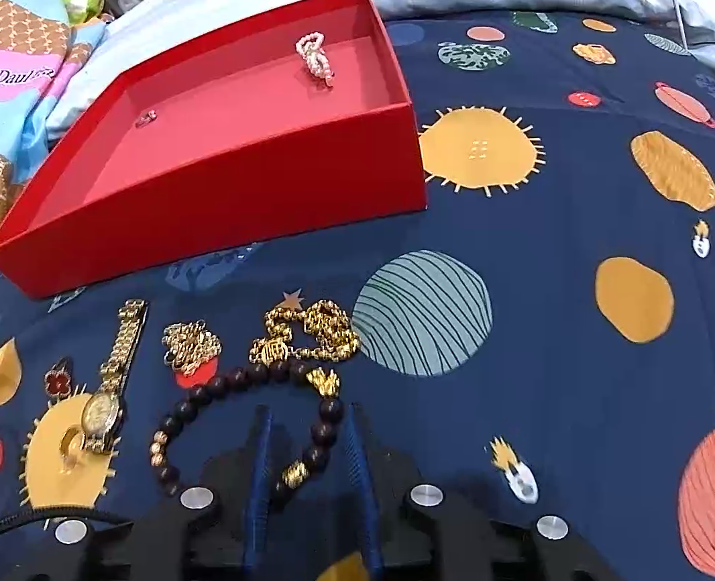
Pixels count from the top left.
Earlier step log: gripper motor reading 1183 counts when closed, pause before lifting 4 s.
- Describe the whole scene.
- An open red box sits on a navy fabric printed with space shapes, with a couple of small items inside it. In front of it lie several pieces of jewelry, including a gold-toned watch, chains and a dark beaded bracelet. A black gripper reaches in from the bottom edge.
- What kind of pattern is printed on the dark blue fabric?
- Planets, suns and rockets
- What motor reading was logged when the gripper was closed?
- The logged motor reading was 1183 counts.
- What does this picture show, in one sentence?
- A gripper is positioned over jewelry laid out on a space-themed fabric beside an open red box.
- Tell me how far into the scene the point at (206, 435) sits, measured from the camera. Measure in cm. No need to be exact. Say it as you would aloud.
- Thirteen centimetres
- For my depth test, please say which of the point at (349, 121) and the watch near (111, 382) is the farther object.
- The watch near (111, 382)
